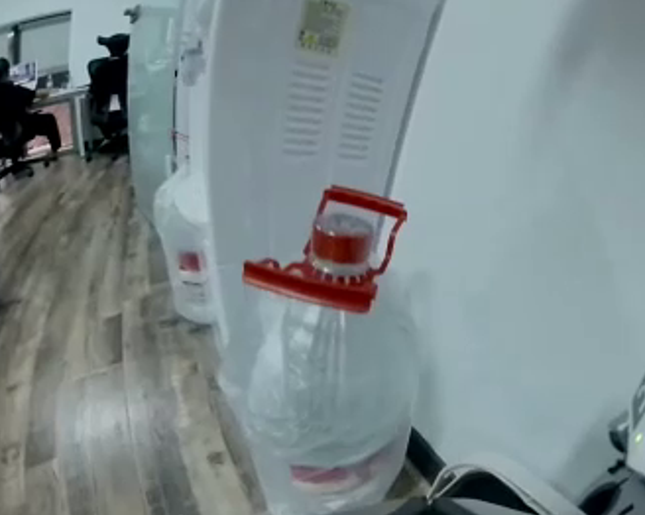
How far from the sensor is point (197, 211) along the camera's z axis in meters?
0.45

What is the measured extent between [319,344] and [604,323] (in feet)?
0.98

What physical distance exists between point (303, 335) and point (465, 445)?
14.65 inches

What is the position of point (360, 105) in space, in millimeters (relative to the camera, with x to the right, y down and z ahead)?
(43, -216, 428)

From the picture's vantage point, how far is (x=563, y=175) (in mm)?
256

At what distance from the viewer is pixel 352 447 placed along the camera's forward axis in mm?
311

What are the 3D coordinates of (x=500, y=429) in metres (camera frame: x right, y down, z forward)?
(0.256, 0.249, 0.333)

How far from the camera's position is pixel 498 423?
0.34 m

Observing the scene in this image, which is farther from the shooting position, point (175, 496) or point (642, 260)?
point (175, 496)

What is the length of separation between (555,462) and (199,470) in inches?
26.51

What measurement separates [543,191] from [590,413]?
0.27 metres

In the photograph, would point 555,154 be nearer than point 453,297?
Yes

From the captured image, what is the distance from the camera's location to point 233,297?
48.5 cm

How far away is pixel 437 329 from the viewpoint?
0.44 meters

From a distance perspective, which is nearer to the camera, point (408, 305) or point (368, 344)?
point (368, 344)

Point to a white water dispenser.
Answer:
(313, 69)

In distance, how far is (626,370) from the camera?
183mm

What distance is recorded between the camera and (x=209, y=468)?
21.18 inches
